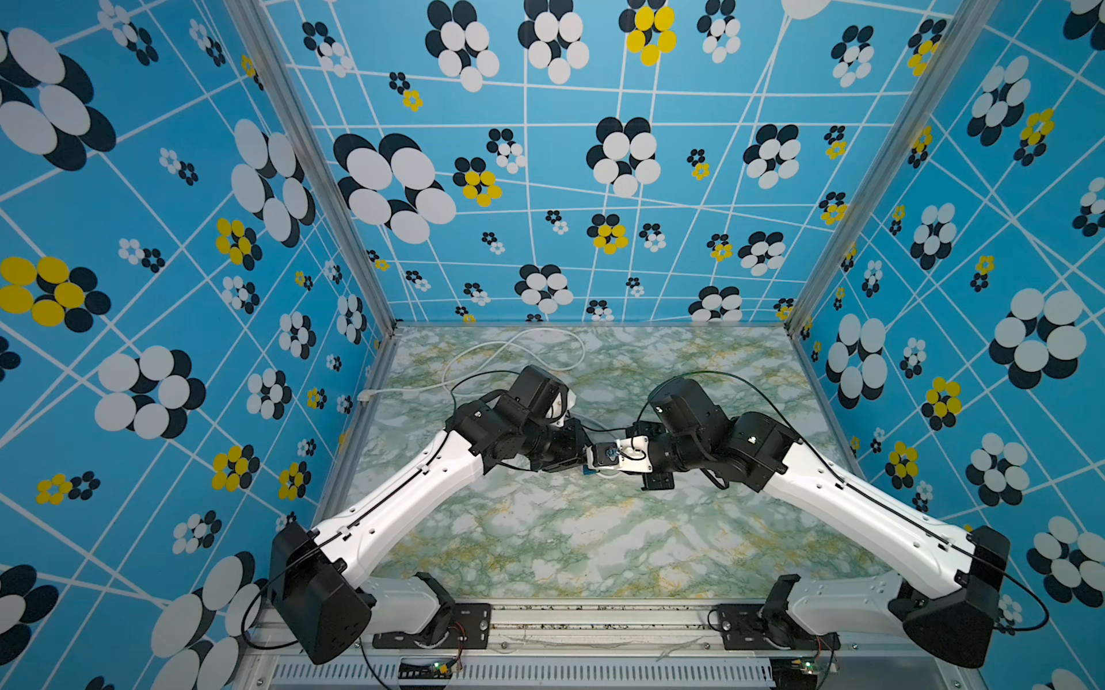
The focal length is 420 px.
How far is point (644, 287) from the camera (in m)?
1.18
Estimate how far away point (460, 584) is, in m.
0.80
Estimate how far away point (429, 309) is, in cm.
123.2
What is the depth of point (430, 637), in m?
0.66
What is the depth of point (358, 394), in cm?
109.1
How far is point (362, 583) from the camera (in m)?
0.43
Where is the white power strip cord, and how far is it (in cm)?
(364, 396), 108.5 cm
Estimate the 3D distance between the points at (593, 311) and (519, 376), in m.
0.70
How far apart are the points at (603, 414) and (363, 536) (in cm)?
68.3
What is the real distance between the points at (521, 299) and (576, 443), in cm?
66.9
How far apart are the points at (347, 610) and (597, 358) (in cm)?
83.5
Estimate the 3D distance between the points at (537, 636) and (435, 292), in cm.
86.5
